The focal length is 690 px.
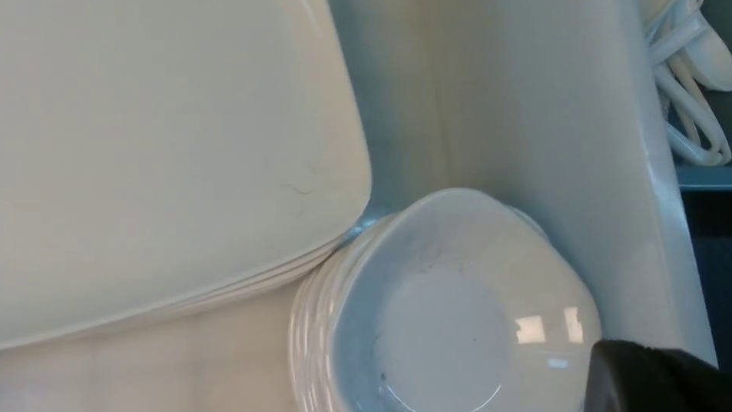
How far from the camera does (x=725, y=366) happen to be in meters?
0.48

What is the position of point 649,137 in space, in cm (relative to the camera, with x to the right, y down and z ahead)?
(12.6, -3.0, 30.5)

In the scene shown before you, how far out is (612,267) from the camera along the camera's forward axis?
12.58 inches

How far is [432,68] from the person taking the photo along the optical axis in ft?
1.43

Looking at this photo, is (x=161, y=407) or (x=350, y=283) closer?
(x=350, y=283)

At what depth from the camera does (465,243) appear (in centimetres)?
32.6

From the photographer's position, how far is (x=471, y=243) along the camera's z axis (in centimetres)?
32.7

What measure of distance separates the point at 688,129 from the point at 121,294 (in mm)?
382

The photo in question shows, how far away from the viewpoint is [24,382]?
322 millimetres

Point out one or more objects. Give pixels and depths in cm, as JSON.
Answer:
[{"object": "plates", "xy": [108, 137], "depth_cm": 31.3}]

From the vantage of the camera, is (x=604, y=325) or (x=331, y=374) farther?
(x=604, y=325)

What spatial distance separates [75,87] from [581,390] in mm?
266

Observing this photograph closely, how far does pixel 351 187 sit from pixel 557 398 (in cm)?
13.8

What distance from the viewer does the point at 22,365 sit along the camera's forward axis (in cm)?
32.3

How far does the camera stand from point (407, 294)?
32.0cm

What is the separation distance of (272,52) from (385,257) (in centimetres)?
11.9

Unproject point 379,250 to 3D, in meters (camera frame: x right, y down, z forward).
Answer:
(0.006, 0.020, 0.301)
